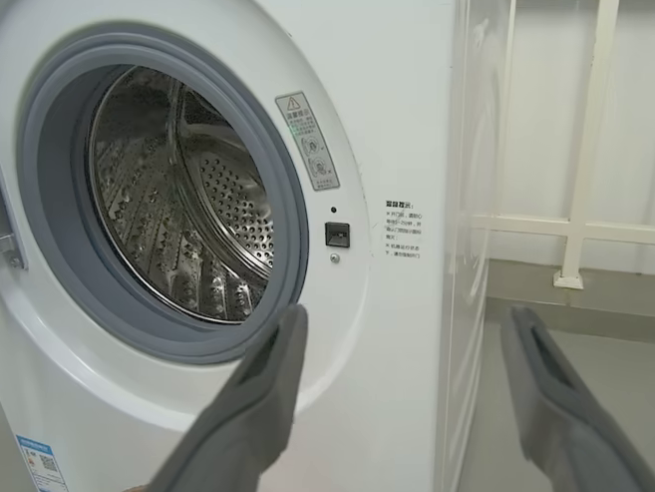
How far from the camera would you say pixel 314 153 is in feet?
1.401

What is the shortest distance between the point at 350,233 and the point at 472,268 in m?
0.205

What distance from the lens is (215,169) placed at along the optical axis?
913 mm

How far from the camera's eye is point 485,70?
494 millimetres

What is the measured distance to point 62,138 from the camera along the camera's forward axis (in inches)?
22.73

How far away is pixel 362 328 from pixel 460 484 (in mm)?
465

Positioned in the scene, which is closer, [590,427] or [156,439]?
[590,427]

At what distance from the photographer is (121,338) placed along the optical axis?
1.964ft

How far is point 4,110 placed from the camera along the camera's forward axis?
1.822 feet

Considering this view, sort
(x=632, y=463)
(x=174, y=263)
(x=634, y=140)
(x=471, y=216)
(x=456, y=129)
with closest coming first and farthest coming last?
(x=632, y=463), (x=456, y=129), (x=471, y=216), (x=174, y=263), (x=634, y=140)

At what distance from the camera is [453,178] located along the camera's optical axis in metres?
0.387

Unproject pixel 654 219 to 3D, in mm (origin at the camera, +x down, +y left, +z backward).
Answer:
(-78, -906, -1264)

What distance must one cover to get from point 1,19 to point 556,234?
1.201 meters

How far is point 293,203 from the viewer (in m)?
0.449

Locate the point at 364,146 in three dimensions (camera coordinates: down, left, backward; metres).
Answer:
(-0.077, -0.029, -0.388)

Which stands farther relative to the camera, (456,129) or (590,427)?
(456,129)

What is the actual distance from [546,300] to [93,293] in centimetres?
101.5

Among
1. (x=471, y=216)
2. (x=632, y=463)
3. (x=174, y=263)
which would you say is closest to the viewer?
(x=632, y=463)

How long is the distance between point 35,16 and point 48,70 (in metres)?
0.048

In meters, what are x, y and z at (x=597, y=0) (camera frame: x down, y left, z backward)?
(-0.615, -0.671, -1.178)

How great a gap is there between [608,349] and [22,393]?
3.842 ft

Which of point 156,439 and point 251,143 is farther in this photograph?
point 156,439

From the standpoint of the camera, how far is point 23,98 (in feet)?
1.768
